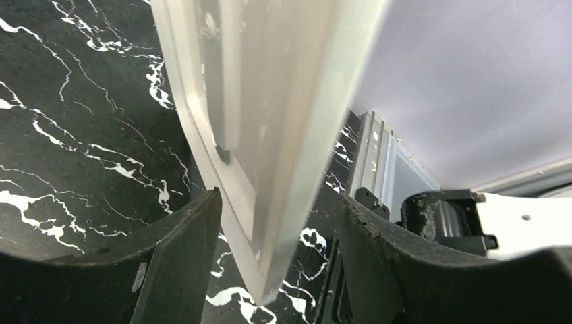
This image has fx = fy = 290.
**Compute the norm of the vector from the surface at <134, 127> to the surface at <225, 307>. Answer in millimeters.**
182 millimeters

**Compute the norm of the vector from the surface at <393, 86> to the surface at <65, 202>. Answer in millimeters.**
498 millimeters

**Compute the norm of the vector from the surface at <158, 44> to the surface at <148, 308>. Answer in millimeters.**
321 millimeters

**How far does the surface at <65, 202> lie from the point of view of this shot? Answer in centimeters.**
21.3 centimeters

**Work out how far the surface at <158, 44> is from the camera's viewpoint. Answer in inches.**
12.7 inches

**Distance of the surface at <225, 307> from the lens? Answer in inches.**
10.0 inches

